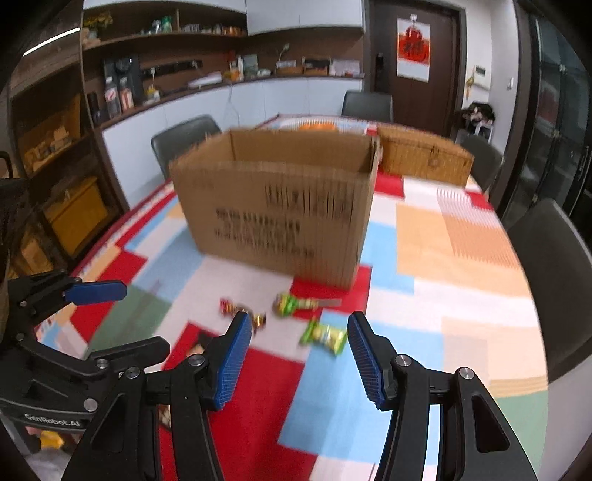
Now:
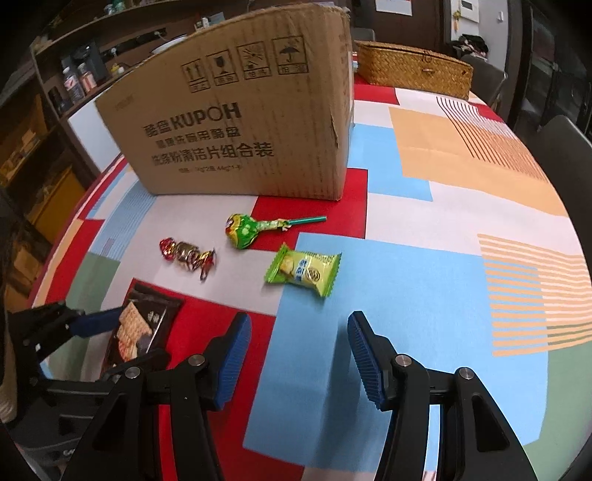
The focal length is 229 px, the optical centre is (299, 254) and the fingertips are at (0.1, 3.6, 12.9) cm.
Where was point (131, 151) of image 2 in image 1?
[197, 218]
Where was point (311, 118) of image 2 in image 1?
[345, 246]
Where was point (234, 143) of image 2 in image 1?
[289, 244]
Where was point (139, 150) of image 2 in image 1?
[204, 221]
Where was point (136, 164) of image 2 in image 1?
[196, 228]
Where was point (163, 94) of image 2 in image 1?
[243, 196]
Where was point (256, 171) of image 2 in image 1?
[298, 264]
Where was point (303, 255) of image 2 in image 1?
[325, 328]
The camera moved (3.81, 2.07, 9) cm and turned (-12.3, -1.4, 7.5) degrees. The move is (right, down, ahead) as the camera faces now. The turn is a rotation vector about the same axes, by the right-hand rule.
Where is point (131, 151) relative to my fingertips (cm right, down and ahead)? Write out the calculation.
In image 1: (197, 218)
Lens distortion: too large to triangulate
Depth by eye: about 17.1 cm
Right of the camera: about -17.4 cm
Down from the camera: about -10.8 cm
Offset = (right, down, depth) - fingertips = (-17.4, -10.8, 17.1) - (0.1, 3.6, 12.9) = (-17.5, -14.4, 4.2) cm
Would the fingertips close on that exact spot? no
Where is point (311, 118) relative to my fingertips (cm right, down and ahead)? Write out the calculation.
In image 1: (345, 246)
Lens distortion: too large to triangulate
Depth by eye: about 12.0 cm
Right of the camera: about 0.7 cm
Down from the camera: about -8.2 cm
Offset = (right, down, depth) - fingertips = (0.7, -8.2, 12.0) - (0.1, 3.6, 12.9) = (0.6, -11.8, -0.9) cm
Would the fingertips close on that exact spot? no
